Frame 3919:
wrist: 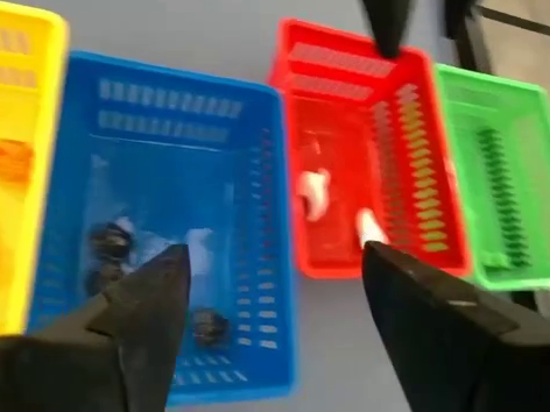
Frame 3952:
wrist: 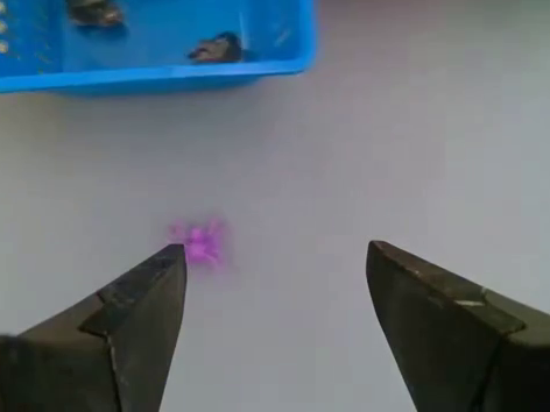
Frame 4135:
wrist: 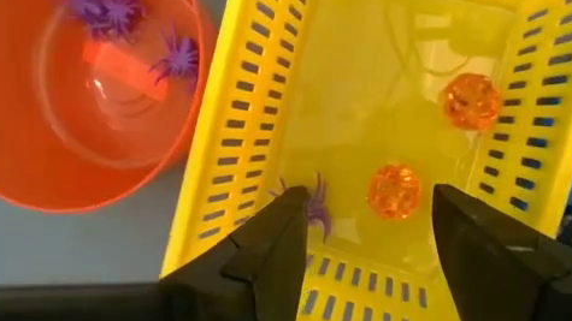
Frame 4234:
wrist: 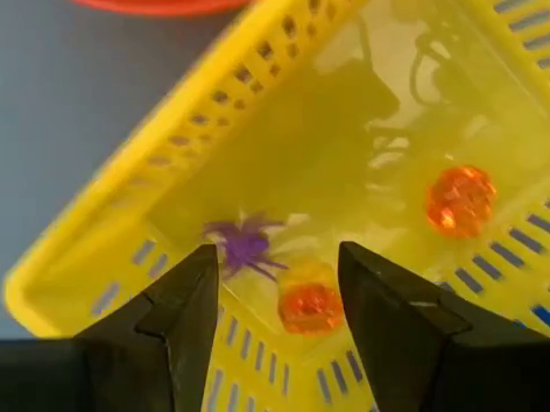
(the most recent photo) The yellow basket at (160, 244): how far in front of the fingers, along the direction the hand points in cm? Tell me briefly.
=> Approximately 2.6 cm.
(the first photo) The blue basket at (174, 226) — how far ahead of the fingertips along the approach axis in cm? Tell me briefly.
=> 10.6 cm more.
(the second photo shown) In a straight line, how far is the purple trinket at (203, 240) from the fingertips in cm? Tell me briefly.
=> 7.1 cm from the fingertips.
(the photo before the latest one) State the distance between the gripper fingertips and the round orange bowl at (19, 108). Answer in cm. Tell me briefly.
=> Close to 17.5 cm.
